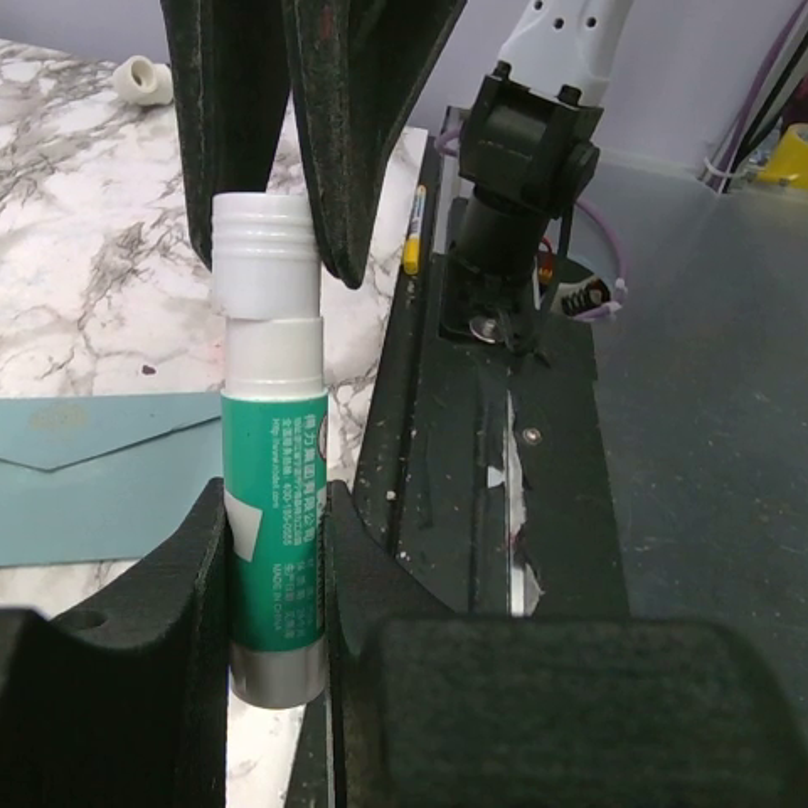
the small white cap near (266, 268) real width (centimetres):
2
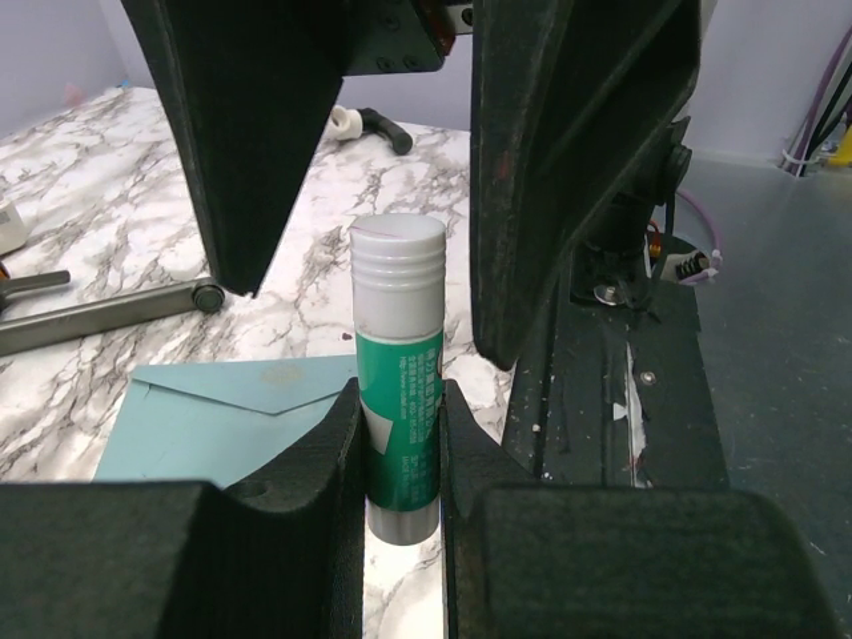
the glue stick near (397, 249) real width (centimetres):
2
